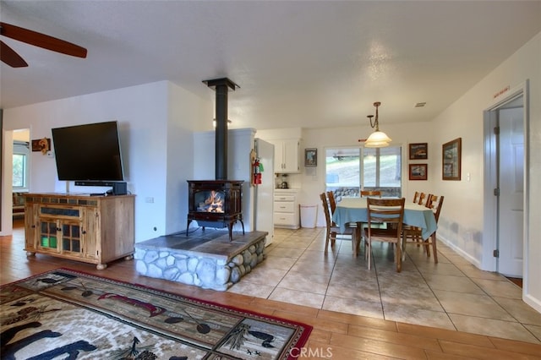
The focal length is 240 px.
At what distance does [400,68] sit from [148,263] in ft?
12.9

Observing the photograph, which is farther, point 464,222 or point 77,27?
point 464,222

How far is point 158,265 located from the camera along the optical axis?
2906 mm

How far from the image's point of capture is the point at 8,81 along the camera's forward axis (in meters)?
3.50

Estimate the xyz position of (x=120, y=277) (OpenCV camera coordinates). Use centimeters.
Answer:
(-181, 118, 290)

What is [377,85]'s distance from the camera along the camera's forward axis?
352cm

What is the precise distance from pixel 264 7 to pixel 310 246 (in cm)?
358

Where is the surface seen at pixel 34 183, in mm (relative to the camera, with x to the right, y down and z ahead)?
(-4572, 74, 4660)

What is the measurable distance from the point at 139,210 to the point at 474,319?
409 cm

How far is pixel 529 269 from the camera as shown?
90.7 inches

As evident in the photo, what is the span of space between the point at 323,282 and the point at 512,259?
2.43 metres

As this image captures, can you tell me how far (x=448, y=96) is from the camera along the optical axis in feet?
13.0

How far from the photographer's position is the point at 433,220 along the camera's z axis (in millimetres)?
3191

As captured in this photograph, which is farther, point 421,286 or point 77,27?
point 421,286

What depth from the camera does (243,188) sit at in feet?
12.3

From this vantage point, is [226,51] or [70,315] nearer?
[70,315]

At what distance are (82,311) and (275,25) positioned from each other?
3.07 metres

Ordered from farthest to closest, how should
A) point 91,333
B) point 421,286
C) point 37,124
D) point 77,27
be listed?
point 37,124 > point 421,286 > point 77,27 > point 91,333

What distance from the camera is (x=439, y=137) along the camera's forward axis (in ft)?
16.5

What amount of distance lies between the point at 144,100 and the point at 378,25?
324 centimetres

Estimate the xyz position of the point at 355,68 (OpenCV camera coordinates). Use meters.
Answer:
(1.05, -1.39, 2.99)

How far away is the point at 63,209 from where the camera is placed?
3355 millimetres

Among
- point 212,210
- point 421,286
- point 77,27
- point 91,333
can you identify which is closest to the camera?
point 91,333
